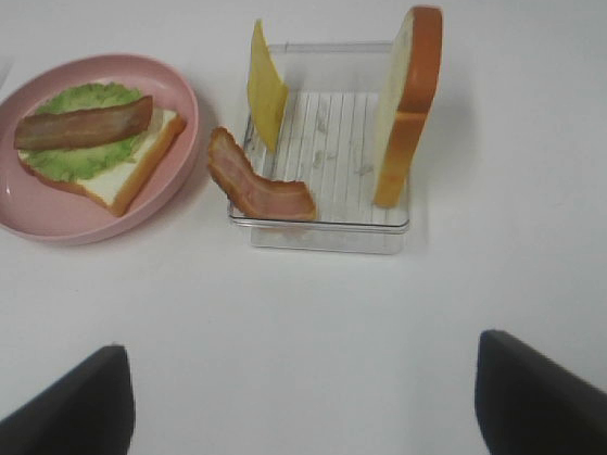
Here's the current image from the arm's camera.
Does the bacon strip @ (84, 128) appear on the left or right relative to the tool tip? left
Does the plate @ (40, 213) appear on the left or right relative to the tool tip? left
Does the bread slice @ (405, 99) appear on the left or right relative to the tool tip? right
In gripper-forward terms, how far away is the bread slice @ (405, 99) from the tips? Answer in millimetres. approximately 249 mm
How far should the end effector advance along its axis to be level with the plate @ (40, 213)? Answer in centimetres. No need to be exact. approximately 35 cm
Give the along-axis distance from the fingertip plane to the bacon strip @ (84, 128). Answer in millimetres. approximately 385 mm
